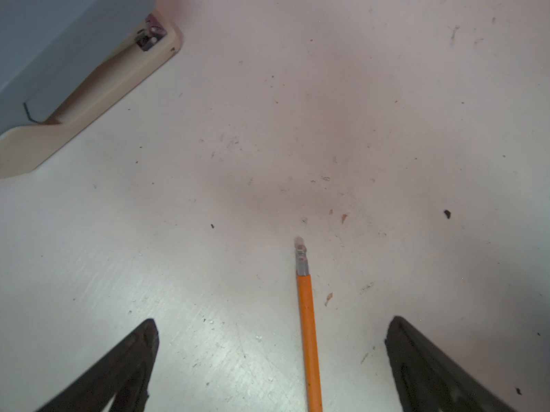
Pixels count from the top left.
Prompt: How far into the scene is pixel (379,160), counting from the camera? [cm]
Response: about 21 cm

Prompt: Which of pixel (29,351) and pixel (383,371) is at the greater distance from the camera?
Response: pixel (383,371)

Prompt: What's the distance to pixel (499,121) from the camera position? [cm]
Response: about 23 cm

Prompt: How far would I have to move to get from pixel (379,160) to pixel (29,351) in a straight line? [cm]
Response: about 30 cm

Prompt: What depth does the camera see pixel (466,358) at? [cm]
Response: about 21 cm

